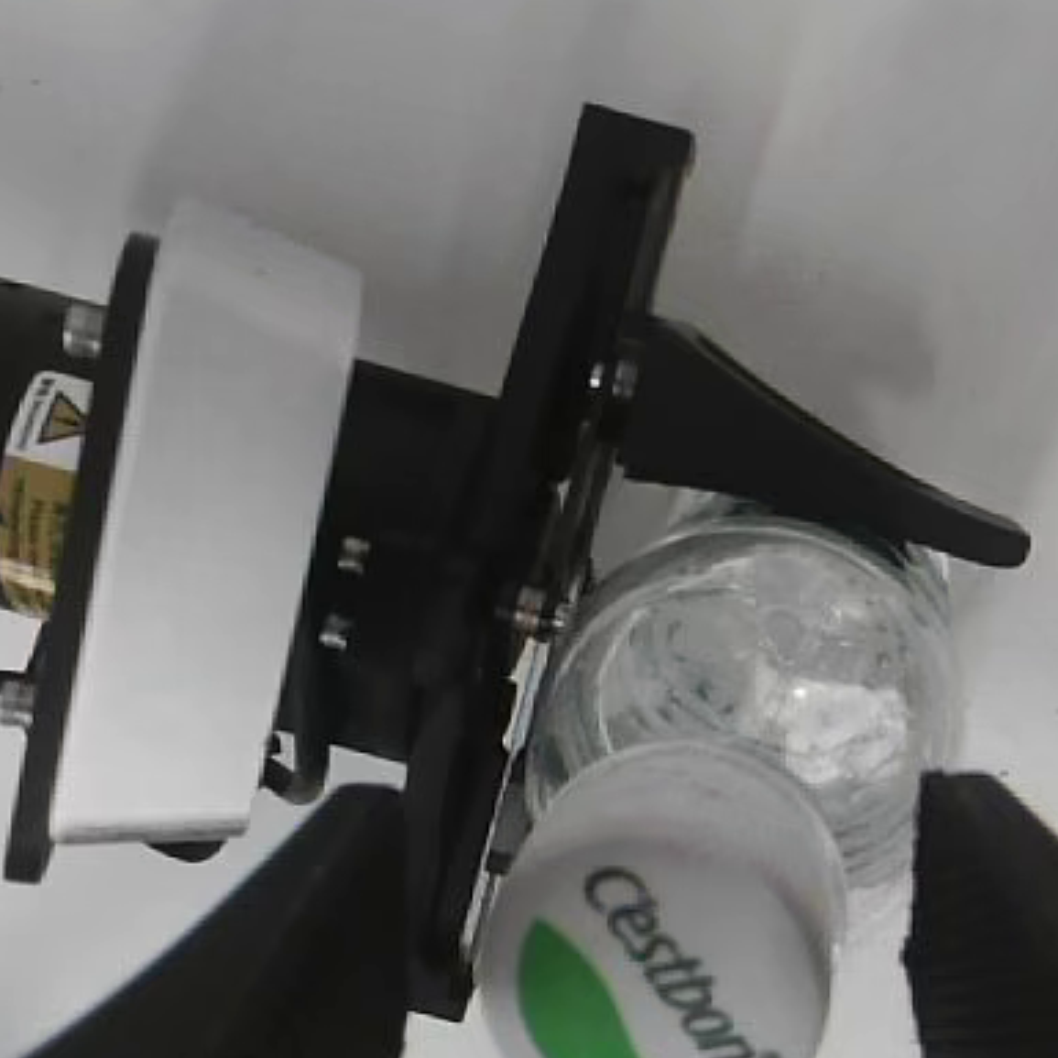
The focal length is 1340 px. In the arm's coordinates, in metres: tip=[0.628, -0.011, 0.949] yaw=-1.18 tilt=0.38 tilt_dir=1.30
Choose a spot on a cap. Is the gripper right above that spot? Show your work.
Cap: at (660, 979)
Where the gripper would land: (662, 878)
Offset right in the image: about 0.010 m
Offset up in the image: about 0.010 m (measured parallel to the ground, though from here the point appears below the landing spot)
Image right, in the arm's axes = (cos(yaw), sin(yaw)) = (cos(-1.18), sin(-1.18)) = (0.381, -0.925)
Image up, in the arm's axes = (-sin(yaw), cos(yaw)) = (0.925, 0.381)
Move = offset right * image right + offset up * image up = 0.010 * (0.381, -0.925) + 0.010 * (0.925, 0.381) = (0.013, -0.005) m
Goal = tip + move = (0.628, -0.011) + (0.013, -0.005) = (0.641, -0.016) m
Length of the move = sqrt(0.013^2 + (-0.005)^2) = 0.014 m
Lined up (within 0.02 m)? 0.014 < 0.02, so yes
